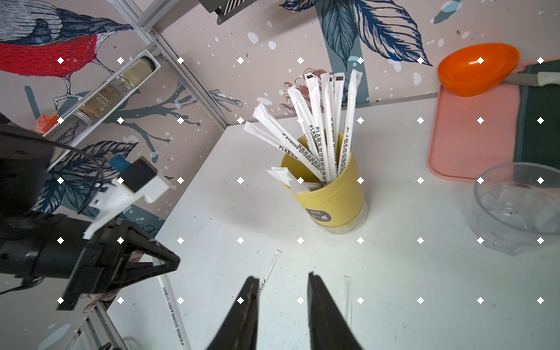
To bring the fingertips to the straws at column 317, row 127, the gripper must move 5.3 cm right, 1.2 cm up and 23.5 cm forward.
